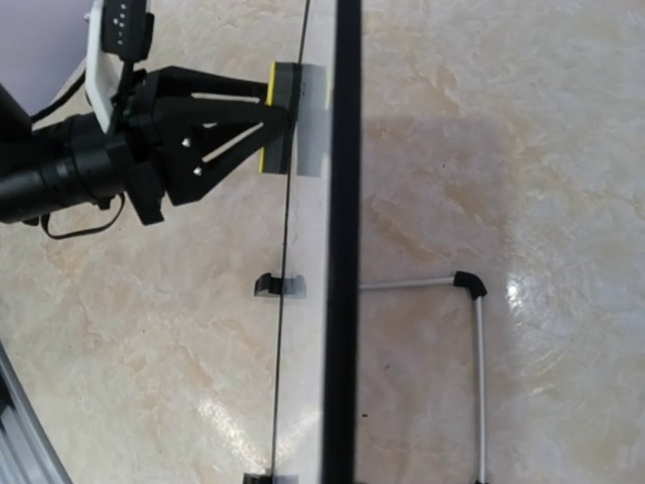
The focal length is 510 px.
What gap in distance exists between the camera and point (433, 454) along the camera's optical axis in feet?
1.078

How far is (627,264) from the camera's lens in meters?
0.311

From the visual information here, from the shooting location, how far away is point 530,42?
0.382m

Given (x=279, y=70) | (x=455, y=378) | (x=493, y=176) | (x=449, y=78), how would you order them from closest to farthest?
(x=279, y=70) < (x=455, y=378) < (x=493, y=176) < (x=449, y=78)

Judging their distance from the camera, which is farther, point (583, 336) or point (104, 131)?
point (583, 336)

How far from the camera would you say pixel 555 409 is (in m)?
0.305

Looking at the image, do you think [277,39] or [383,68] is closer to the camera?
[383,68]

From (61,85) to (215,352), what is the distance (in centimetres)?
47.6

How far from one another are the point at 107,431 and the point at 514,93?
45.9 cm

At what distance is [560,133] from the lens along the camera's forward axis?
0.353m

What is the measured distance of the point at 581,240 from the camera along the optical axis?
32.8 cm

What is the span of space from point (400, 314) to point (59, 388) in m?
0.357

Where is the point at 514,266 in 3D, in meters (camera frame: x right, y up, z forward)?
(0.136, -0.017, 0.342)

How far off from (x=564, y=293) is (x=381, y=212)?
0.486 feet

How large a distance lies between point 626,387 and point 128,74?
0.364 meters

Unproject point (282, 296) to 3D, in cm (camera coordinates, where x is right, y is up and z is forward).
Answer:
(-2.6, -4.1, 38.5)

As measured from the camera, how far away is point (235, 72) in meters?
0.503

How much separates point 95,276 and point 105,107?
26.9cm

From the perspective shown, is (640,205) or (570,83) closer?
(640,205)

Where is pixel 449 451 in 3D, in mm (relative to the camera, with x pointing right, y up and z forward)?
(89, -140, 325)

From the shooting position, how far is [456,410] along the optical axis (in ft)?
1.086

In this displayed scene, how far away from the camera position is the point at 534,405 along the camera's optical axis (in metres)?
0.312

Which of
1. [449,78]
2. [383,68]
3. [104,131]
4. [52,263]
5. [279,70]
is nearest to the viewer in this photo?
[104,131]
